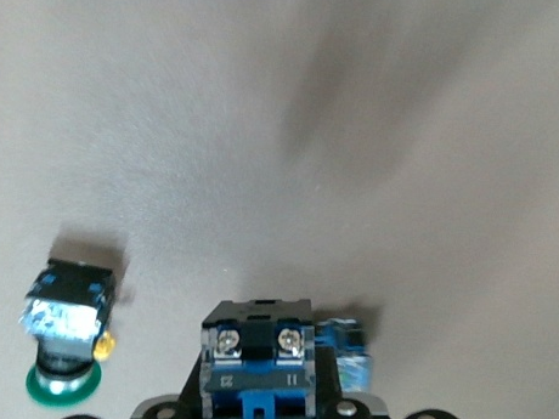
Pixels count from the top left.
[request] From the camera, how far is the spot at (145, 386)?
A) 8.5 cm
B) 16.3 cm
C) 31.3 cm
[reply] C)
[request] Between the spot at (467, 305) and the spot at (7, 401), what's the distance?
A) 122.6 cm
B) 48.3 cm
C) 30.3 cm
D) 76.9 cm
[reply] C)
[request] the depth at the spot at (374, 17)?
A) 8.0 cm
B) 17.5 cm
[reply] B)
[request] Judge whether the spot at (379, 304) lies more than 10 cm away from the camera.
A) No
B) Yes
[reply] B)
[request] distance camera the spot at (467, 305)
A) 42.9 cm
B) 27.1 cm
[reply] B)
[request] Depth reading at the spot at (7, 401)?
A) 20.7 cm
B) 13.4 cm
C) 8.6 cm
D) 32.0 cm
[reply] D)
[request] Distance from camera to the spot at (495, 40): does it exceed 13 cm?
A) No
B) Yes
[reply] B)
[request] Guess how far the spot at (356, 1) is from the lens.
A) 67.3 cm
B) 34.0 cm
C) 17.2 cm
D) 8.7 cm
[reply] C)
